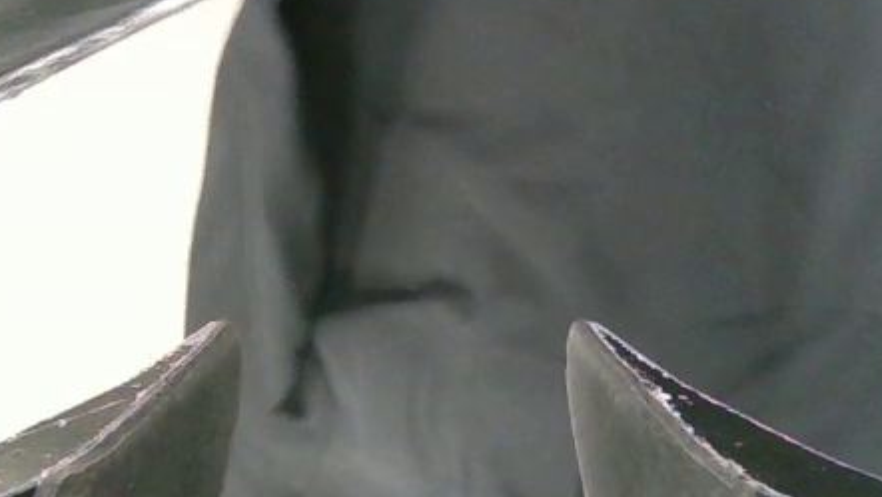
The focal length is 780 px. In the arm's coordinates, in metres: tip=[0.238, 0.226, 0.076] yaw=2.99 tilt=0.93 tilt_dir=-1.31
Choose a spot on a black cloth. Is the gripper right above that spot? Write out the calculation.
Black cloth: pixel (749, 134)
Going straight down, the gripper lands at: (523, 298)
Offset right in the image ≈ 0.054 m
Offset up in the image ≈ 0.042 m
Image right, in the arm's axes = (cos(yaw), sin(yaw)) = (cos(2.99), sin(2.99)) = (-0.989, 0.151)
Image up, in the arm's axes = (-sin(yaw), cos(yaw)) = (-0.151, -0.989)
Move = offset right * image right + offset up * image up = 0.054 * (-0.989, 0.151) + 0.042 * (-0.151, -0.989) = (-0.060, -0.033) m
New position = tip + move = (0.238, 0.226) + (-0.060, -0.033) = (0.178, 0.193) m
Distance to move = sqrt((-0.060)^2 + (-0.033)^2) = 0.068 m
Lined up (within 0.02 m)? 0.068 >= 0.02, so no
